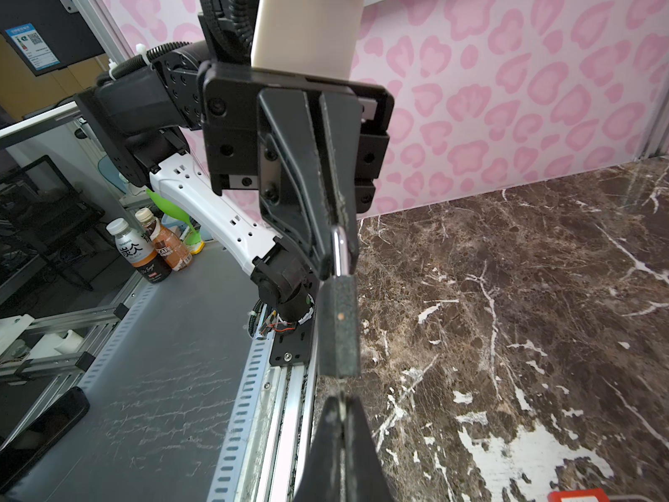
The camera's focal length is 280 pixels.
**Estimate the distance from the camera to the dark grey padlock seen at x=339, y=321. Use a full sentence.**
In camera coordinates, the dark grey padlock seen at x=339, y=321 has a depth of 8.4 centimeters.

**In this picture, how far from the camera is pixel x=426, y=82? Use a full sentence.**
From the look of it, pixel x=426, y=82 is 57.2 centimeters from the camera.

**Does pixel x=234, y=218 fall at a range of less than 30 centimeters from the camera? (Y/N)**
N

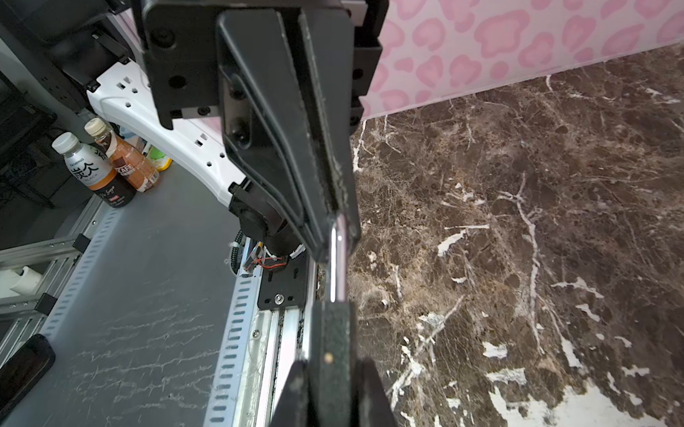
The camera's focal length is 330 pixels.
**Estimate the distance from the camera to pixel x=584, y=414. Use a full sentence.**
In camera coordinates, pixel x=584, y=414 has a depth of 31.8 centimeters.

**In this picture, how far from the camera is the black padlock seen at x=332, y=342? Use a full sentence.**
From the look of it, the black padlock seen at x=332, y=342 is 8.4 centimeters from the camera.

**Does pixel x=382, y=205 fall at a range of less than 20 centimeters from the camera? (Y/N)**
N

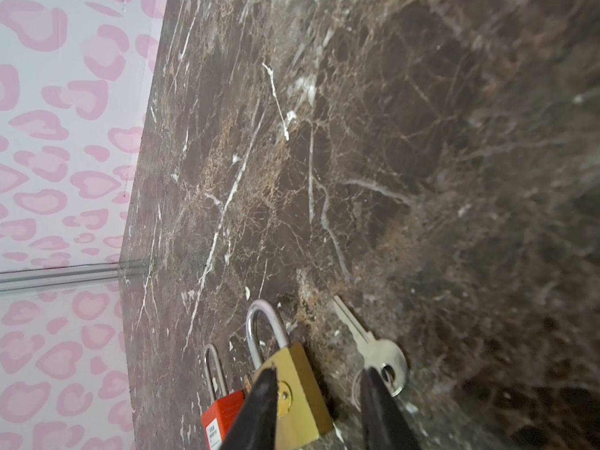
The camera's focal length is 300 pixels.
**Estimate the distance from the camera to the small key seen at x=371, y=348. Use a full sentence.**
In camera coordinates, the small key seen at x=371, y=348 has a depth of 12.1 centimeters.

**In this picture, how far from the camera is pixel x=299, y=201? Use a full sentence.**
From the look of it, pixel x=299, y=201 is 15.8 centimeters from the camera.

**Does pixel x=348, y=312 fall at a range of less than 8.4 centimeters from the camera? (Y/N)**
N

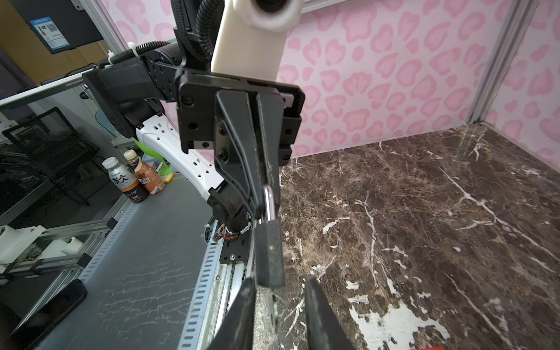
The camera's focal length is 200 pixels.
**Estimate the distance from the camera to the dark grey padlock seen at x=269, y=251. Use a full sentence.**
In camera coordinates, the dark grey padlock seen at x=269, y=251 has a depth of 9.1 centimeters.

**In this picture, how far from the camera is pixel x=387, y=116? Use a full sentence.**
From the look of it, pixel x=387, y=116 is 67.7 centimeters from the camera.

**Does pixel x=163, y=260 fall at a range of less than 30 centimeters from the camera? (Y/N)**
N

